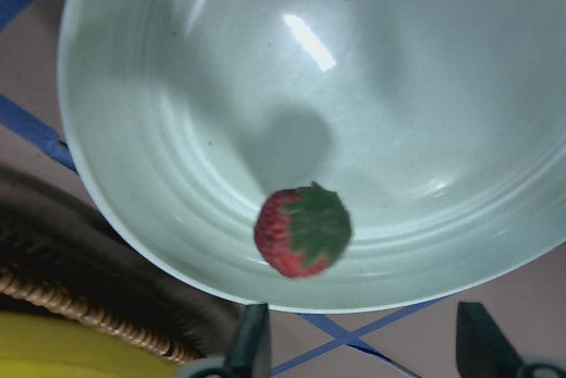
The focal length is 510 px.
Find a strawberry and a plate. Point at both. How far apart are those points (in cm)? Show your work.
Strawberry: at (304, 226), depth ~ 16.3 cm
Plate: at (468, 84), depth ~ 16.8 cm
Offset across the image ~ 7.1 cm
Depth offset = 16.8 - 16.3 = 0.5 cm
Total distance = sqrt(offset across the image**2 + depth offset**2) = sqrt(7.1**2 + 0.5**2) = 7.1 cm
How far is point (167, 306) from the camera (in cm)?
24.2
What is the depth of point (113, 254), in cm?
20.9
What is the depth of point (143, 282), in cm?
22.6
